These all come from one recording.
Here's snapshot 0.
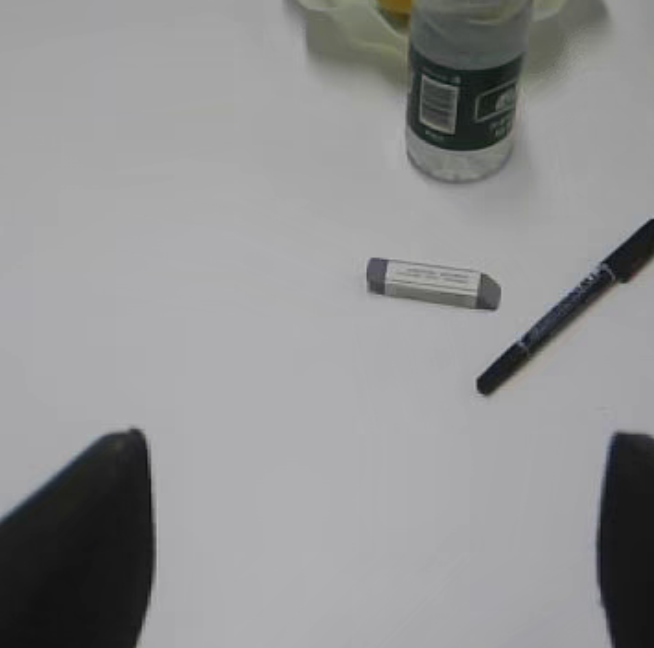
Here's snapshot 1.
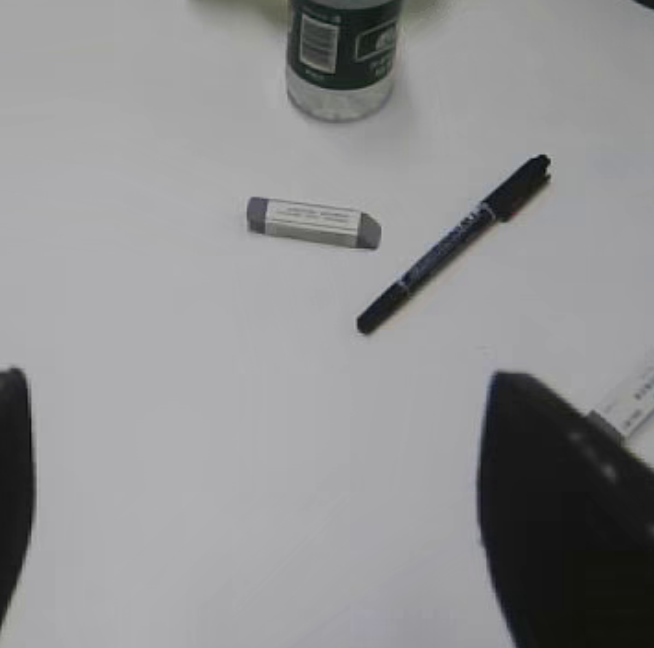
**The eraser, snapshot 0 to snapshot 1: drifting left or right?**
left

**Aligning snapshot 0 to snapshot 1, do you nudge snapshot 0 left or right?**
left

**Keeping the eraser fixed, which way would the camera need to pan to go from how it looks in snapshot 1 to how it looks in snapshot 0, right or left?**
left

